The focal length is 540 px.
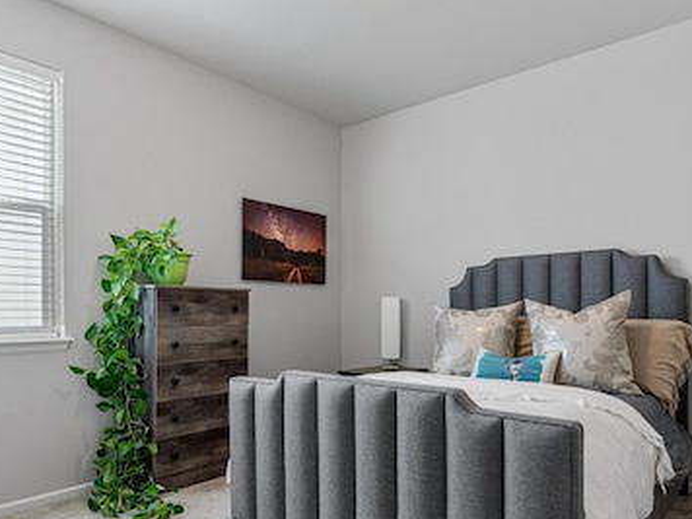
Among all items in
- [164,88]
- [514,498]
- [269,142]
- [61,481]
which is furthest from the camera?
[269,142]

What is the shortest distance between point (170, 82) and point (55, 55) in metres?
0.68

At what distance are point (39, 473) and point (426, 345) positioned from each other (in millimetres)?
2624

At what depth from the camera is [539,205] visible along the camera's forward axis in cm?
356

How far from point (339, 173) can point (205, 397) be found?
241 centimetres

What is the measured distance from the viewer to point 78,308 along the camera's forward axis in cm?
298

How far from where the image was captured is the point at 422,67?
368 cm

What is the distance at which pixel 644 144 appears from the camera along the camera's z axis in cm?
317

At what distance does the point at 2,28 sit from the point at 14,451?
83.6 inches

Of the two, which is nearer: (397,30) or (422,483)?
(422,483)

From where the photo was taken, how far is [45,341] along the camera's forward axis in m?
2.81

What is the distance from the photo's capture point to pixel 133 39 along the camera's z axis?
339 centimetres

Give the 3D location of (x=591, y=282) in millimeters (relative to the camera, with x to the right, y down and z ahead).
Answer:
(1472, 148, 3160)

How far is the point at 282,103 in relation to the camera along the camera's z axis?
435 centimetres

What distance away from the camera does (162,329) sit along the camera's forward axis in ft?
9.77

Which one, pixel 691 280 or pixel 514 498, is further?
pixel 691 280

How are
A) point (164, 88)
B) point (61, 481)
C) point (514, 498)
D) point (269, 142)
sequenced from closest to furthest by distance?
point (514, 498)
point (61, 481)
point (164, 88)
point (269, 142)

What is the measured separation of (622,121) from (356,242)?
7.14 ft

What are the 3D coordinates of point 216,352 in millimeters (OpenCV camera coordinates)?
(-784, 578, 3242)

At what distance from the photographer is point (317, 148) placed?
4.63 meters

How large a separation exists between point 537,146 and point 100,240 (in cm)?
278

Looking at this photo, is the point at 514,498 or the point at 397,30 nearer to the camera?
the point at 514,498

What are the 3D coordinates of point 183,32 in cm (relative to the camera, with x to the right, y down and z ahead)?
(-94, -131, 331)
